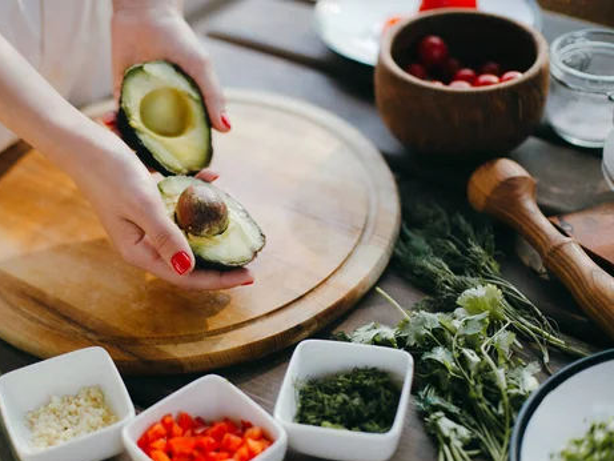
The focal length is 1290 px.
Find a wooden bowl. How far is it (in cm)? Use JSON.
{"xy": [462, 107], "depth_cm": 105.7}
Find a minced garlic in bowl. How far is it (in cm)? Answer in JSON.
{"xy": [69, 417], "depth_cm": 91.2}
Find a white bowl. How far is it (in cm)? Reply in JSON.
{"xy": [208, 408], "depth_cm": 91.1}
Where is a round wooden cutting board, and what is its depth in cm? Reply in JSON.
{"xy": [144, 315], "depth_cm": 100.7}
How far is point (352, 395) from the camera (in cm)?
90.2
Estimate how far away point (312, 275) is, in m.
1.030
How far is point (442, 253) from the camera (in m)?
1.043
